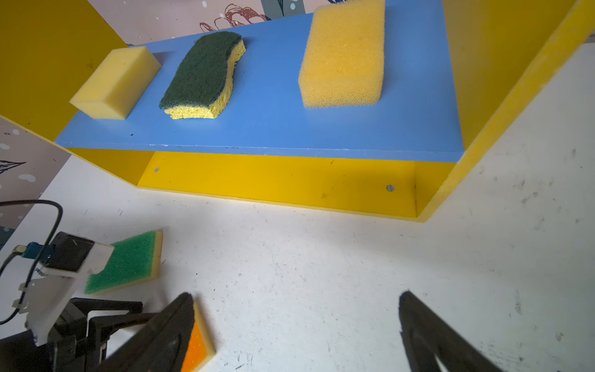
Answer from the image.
| the shelf at (273, 180) z distance from camera (centimetres) | 33.5 |
| depth offset the spot at pixel (218, 305) relative to the spot at pixel (440, 254) (centimetres) | 3.8 |
| the spot at pixel (107, 253) range from camera (centimetres) | 24.0 |
| estimated 3D distance, the shelf at (273, 180) to the spot at pixel (107, 253) (centimetres) | 21.9 |
| deeper object, the spot at pixel (404, 13) vs the spot at pixel (312, 104) | spot at pixel (404, 13) |
| estimated 3D distance, the spot at pixel (394, 303) to the spot at pixel (545, 169) (centimetres) | 24.3 |
| camera range to the spot at pixel (394, 303) (centimetres) | 23.7 |
